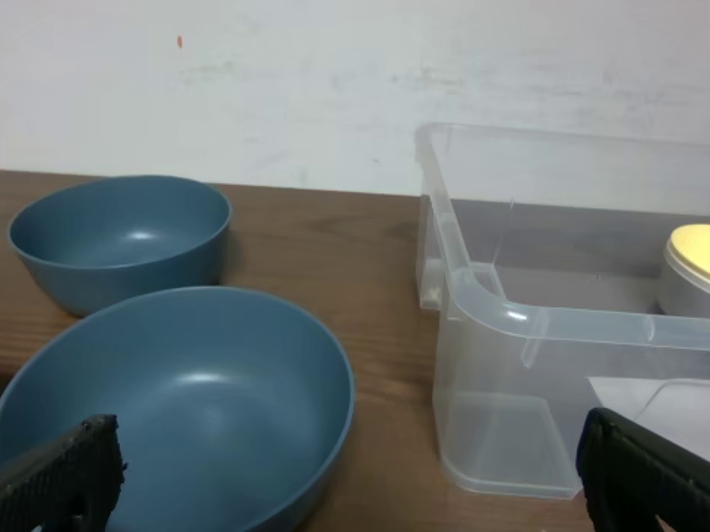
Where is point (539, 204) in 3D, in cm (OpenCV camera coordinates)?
(16.4, -5.5, 43.4)

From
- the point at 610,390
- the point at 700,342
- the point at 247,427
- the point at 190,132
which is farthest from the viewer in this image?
the point at 190,132

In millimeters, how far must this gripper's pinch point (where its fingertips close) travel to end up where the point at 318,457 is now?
184

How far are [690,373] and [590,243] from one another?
0.274m

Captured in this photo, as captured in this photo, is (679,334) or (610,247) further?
(610,247)

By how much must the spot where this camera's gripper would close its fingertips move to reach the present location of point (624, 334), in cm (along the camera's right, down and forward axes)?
(10.8, -0.7, 9.2)

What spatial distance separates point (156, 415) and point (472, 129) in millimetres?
320

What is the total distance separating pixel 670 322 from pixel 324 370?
17.0 cm

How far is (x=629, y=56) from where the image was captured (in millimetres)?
525

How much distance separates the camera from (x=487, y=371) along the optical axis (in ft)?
0.708

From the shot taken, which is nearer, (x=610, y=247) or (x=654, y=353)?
(x=654, y=353)

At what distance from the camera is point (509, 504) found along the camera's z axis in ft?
0.872

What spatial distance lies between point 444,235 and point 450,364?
2.57 inches

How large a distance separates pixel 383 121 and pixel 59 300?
0.387 metres

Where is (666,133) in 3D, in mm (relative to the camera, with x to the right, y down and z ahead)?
(366, -156, 571)

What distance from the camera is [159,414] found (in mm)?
293

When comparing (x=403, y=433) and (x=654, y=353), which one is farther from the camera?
(x=403, y=433)

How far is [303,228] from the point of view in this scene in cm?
52.5

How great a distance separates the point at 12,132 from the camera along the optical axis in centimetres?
57.6

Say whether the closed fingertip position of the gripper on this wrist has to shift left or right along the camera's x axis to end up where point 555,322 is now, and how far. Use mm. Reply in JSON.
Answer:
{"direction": "right", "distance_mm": 81}

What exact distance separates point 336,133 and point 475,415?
0.418 meters

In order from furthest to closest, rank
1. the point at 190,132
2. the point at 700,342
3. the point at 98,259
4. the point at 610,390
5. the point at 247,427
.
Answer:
the point at 190,132, the point at 98,259, the point at 247,427, the point at 610,390, the point at 700,342

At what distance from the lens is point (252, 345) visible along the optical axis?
0.314 meters

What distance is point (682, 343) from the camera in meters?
0.185

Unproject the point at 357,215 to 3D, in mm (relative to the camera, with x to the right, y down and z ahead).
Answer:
(2, -59, 562)

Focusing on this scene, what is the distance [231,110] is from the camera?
0.560 metres

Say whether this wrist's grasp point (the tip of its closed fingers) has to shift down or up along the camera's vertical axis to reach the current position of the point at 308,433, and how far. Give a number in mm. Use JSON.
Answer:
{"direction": "down", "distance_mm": 65}
